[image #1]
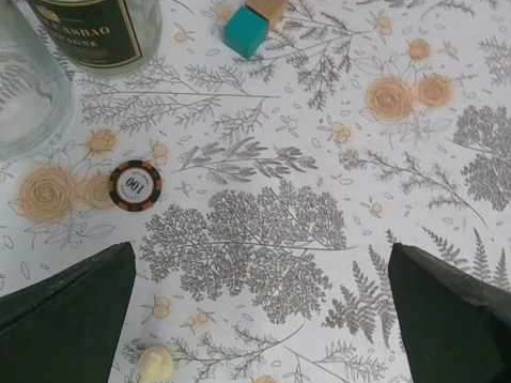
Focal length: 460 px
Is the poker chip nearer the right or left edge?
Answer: left
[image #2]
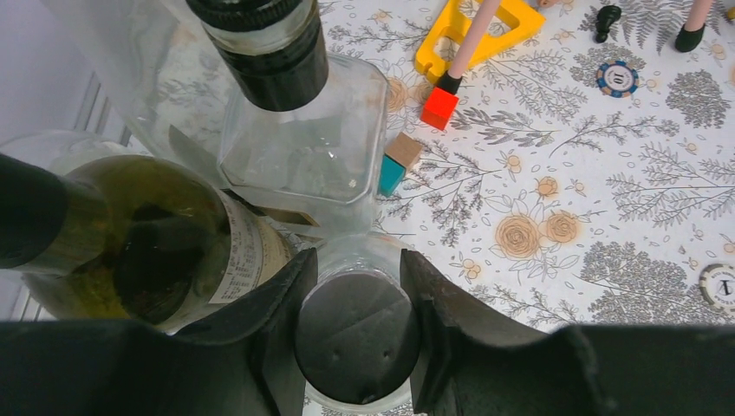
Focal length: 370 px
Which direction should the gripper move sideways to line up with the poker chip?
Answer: right
